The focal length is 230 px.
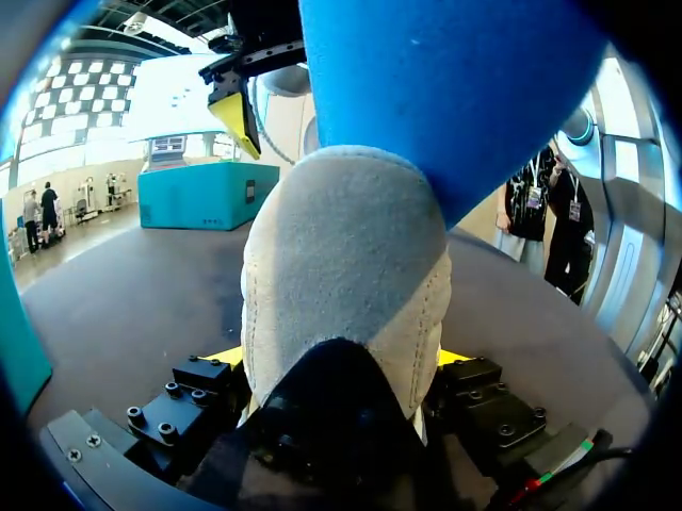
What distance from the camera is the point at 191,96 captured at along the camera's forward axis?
943 mm

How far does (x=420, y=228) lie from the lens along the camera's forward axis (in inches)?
2.73

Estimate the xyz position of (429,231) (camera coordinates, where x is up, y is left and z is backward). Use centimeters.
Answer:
(1.0, -3.1, -7.1)

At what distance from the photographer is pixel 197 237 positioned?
0.365m

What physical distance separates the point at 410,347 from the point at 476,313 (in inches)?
7.49

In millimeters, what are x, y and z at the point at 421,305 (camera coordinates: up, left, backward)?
(-15, -28, -71)

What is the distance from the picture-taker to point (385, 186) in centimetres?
6.7

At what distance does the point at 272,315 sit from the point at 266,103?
174.9 centimetres

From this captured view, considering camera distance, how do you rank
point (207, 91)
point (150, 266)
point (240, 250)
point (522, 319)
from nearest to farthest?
point (522, 319)
point (150, 266)
point (240, 250)
point (207, 91)

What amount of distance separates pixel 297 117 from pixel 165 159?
1889 mm

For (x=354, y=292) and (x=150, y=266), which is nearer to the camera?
(x=354, y=292)

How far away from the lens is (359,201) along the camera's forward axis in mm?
66

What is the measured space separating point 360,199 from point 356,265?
20mm

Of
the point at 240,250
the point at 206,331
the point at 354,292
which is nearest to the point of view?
the point at 354,292

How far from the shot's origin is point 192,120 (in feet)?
3.381

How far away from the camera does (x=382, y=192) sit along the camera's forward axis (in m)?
0.067

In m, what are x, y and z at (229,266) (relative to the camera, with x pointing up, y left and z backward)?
(-0.008, 0.142, -0.269)

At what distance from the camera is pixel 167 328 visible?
0.143 metres

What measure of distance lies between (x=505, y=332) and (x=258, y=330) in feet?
0.745

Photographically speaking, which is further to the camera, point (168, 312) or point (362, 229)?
point (168, 312)

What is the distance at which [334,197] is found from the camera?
6.7cm

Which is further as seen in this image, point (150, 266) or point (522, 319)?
point (150, 266)

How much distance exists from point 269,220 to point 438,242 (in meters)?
0.058
